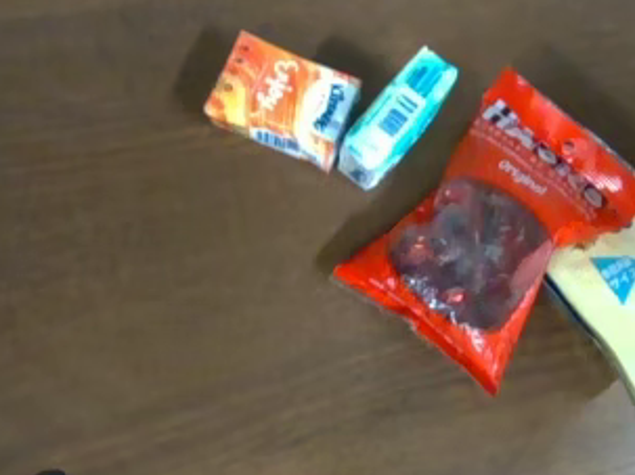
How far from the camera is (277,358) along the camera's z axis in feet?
1.294

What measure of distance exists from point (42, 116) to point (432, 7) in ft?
0.794

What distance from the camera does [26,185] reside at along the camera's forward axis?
40.8 cm

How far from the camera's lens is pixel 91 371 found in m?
0.391

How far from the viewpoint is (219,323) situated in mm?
397

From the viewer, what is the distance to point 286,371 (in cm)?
39.3

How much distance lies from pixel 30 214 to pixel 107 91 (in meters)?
0.083

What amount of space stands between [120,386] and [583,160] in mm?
288

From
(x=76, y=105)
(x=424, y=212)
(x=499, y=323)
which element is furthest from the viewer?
(x=76, y=105)

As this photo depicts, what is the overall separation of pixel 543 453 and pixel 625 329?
3.51 inches

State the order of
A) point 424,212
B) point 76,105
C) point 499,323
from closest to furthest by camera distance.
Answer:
point 499,323 → point 424,212 → point 76,105

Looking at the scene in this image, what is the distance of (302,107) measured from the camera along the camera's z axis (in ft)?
1.265

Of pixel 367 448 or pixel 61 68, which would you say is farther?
pixel 61 68

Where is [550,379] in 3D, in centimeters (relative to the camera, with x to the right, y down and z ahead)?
(14.1, 8.7, 39.6)

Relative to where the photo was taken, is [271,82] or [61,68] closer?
[271,82]

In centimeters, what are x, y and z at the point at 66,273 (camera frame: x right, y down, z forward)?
(-13.7, 2.0, 40.0)

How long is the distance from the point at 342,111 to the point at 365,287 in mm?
99

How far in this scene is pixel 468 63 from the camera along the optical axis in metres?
0.430

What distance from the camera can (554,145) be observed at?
14.79 inches

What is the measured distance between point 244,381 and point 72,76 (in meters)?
0.202

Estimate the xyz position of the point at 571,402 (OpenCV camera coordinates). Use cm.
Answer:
(15.4, 10.1, 39.4)

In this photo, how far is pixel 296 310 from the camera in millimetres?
399
